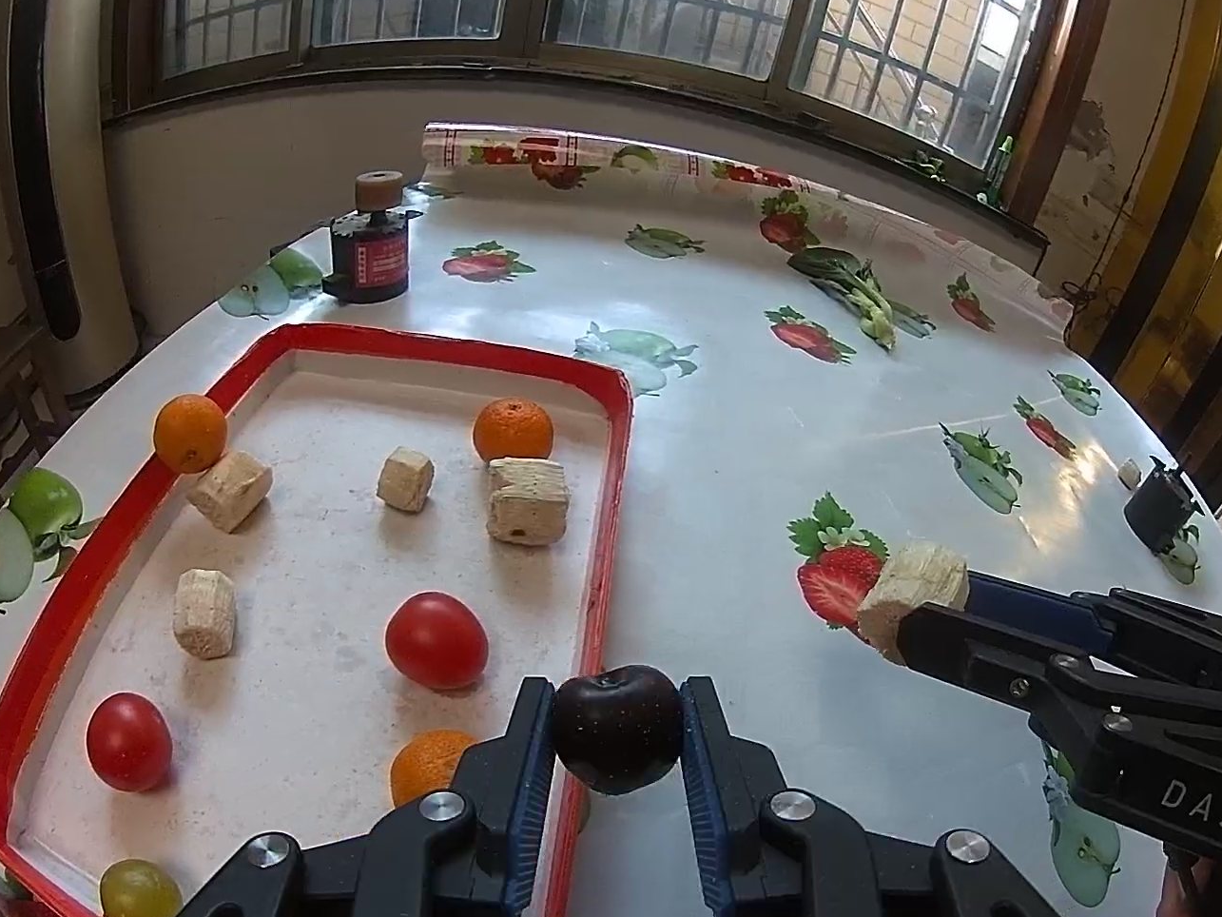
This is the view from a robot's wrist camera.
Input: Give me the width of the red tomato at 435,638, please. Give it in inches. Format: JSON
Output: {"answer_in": 1.3}
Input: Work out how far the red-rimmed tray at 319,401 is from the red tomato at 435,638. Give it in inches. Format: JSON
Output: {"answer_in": 7.2}
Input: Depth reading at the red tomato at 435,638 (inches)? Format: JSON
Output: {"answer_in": 7.0}
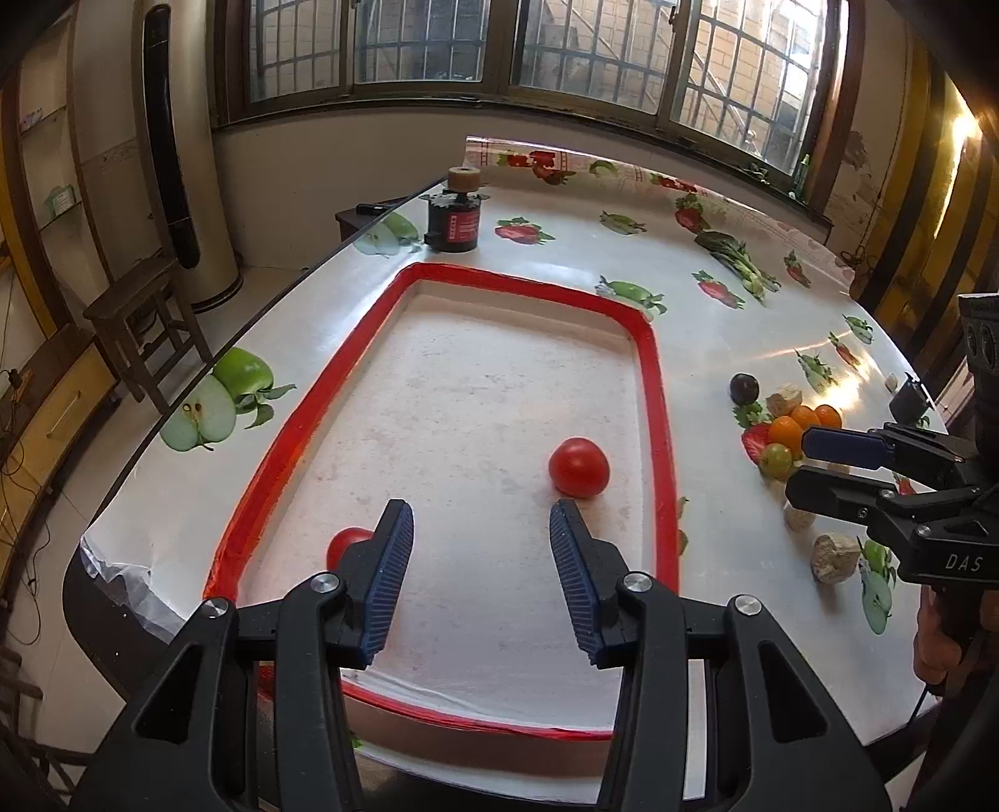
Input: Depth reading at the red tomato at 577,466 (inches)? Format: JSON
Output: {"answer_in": 7.5}
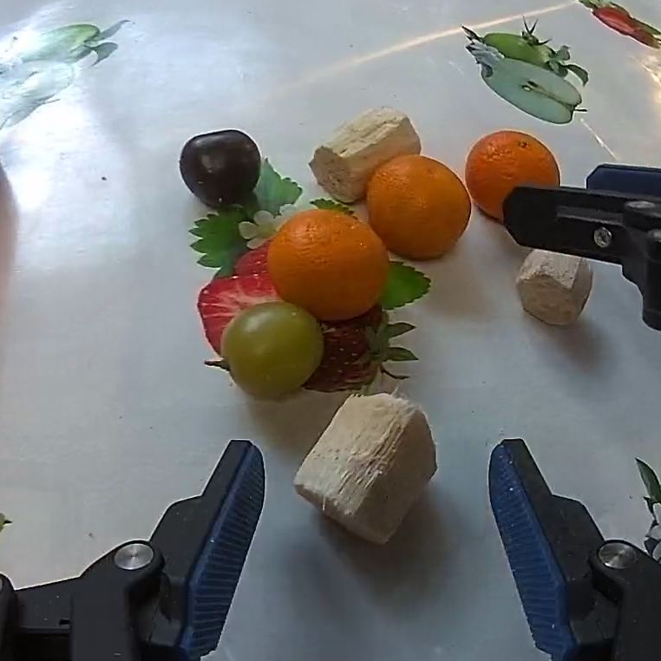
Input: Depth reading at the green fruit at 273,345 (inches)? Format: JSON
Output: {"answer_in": 5.4}
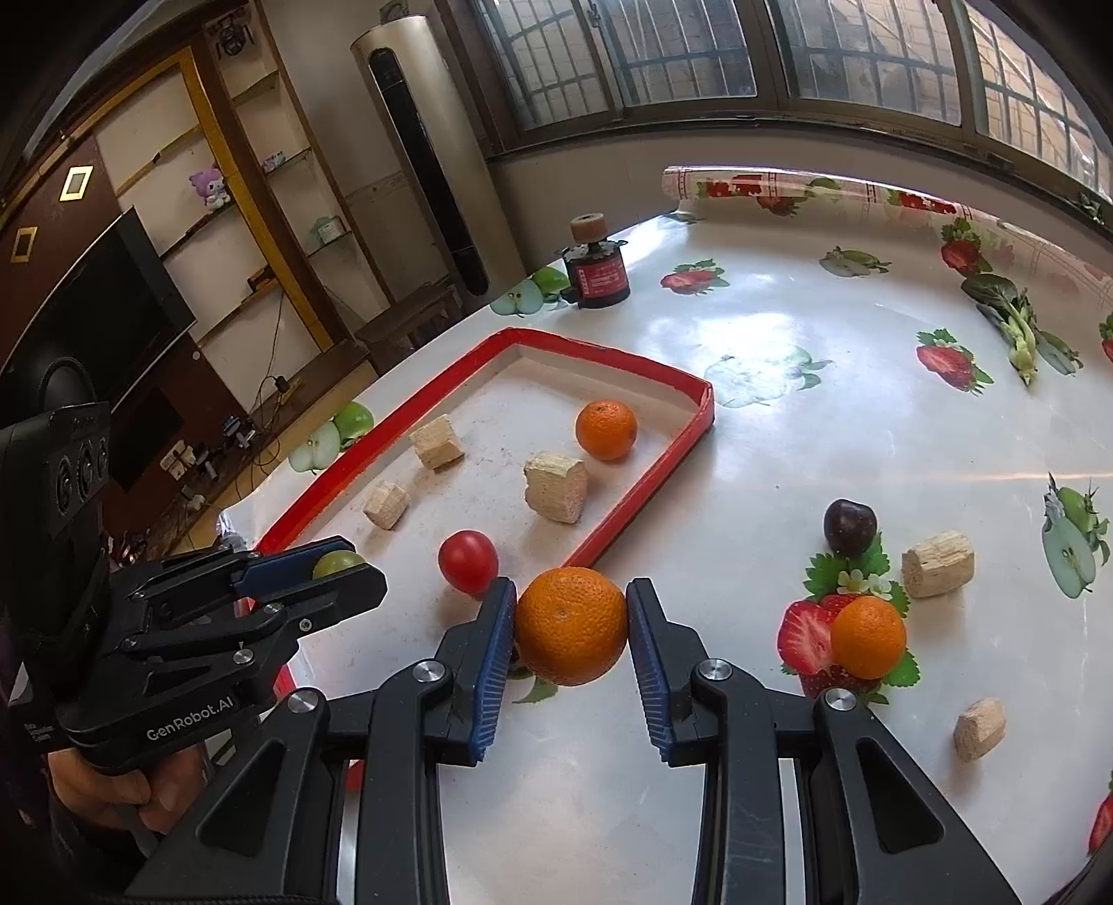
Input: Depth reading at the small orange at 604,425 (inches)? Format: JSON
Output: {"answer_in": 9.5}
